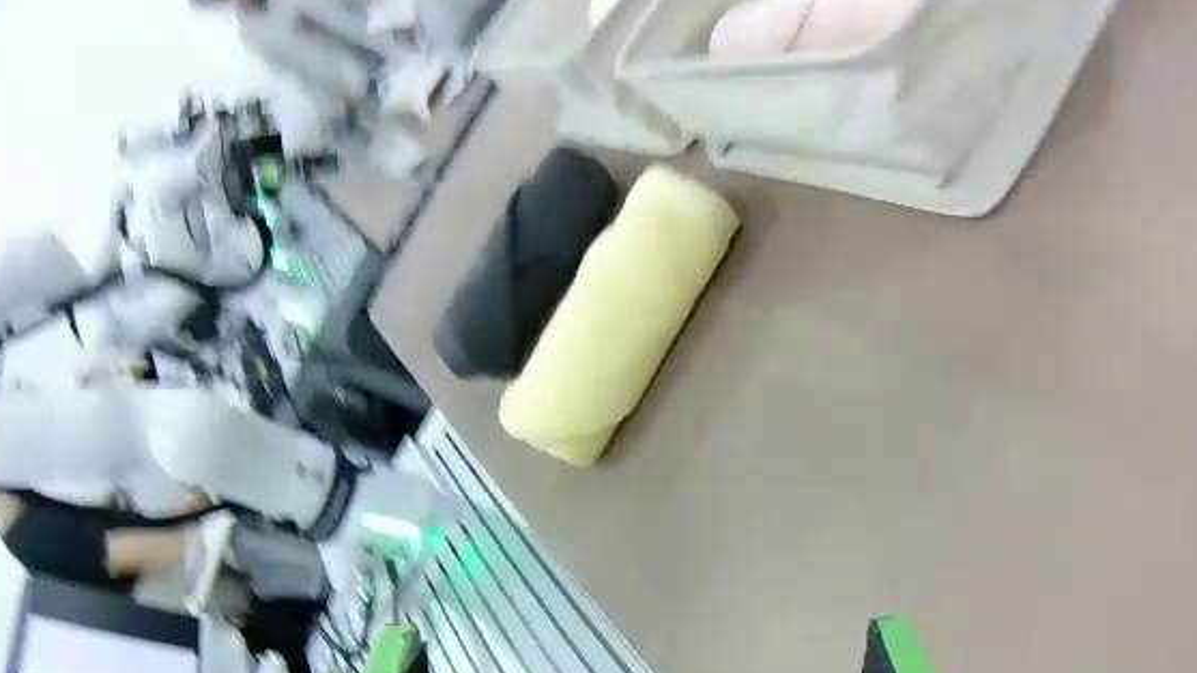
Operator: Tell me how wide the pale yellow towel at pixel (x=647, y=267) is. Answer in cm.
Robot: 7.8cm
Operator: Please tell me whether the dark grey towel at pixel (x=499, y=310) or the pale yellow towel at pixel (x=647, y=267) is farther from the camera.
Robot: the dark grey towel
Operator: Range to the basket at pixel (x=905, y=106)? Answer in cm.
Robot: 34.1cm
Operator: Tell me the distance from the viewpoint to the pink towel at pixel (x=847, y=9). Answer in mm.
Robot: 433mm
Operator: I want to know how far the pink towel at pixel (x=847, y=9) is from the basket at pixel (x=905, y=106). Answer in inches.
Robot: 5.7in
